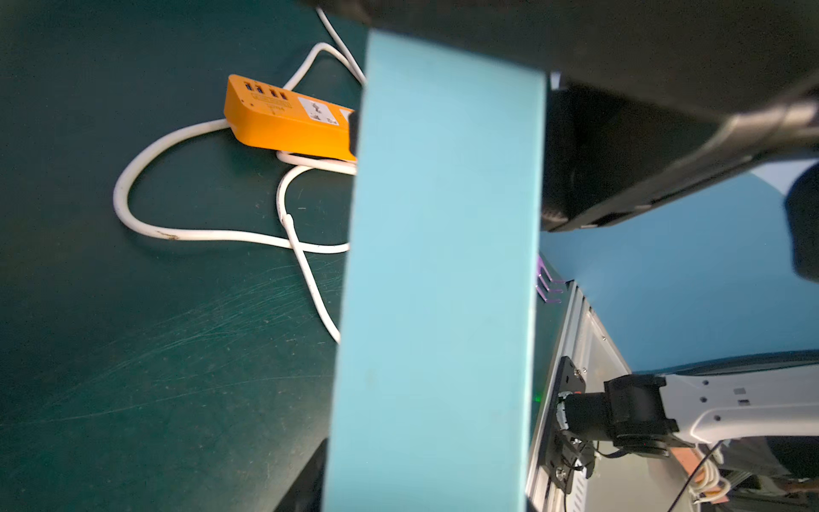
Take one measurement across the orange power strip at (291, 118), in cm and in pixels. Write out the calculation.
Real span ≈ 5.6 cm
Opposite edges: (283, 150), (298, 93)
Apparent span = √((298 − 283)² + (150 − 93)²) = 59 px
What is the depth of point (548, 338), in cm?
49.2
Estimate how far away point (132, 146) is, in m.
0.212
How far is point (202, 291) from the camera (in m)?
0.212
